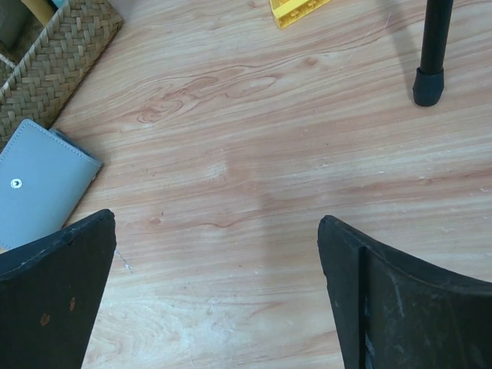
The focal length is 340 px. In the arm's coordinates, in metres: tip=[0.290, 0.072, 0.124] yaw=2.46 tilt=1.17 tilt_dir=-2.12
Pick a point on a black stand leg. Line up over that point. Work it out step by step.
Black stand leg: at (430, 46)
Where the gripper would land: (266, 241)
Offset right in the image ≈ 0.115 m
Offset up in the image ≈ 0.109 m
Image right, in the arm's axes = (cos(yaw), sin(yaw)) = (cos(2.46), sin(2.46)) = (-0.777, 0.630)
Image up, in the arm's axes = (-sin(yaw), cos(yaw)) = (-0.630, -0.777)
Move = offset right × image right + offset up × image up = 0.115 × (-0.777, 0.630) + 0.109 × (-0.630, -0.777) = (-0.158, -0.012) m
New position = tip + move = (0.290, 0.072) + (-0.158, -0.012) = (0.132, 0.060) m
Distance to move = √((-0.158)² + (-0.012)²) = 0.158 m
Lined up already (within 0.02 m)? 0.158 ≥ 0.02, so no
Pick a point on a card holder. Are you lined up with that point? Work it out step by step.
Card holder: at (28, 184)
Where the gripper would land: (266, 241)
Offset right in the image ≈ -0.196 m
Offset up in the image ≈ 0.050 m
Image right, in the arm's axes = (cos(yaw), sin(yaw)) = (cos(2.46), sin(2.46)) = (-0.777, 0.630)
Image up, in the arm's axes = (-sin(yaw), cos(yaw)) = (-0.630, -0.777)
Move = offset right × image right + offset up × image up = -0.196 × (-0.777, 0.630) + 0.050 × (-0.630, -0.777) = (0.121, -0.162) m
New position = tip + move = (0.290, 0.072) + (0.121, -0.162) = (0.411, -0.090) m
Distance to move = √(0.121² + (-0.162)²) = 0.202 m
Lined up (within 0.02 m)? 0.202 ≥ 0.02, so no
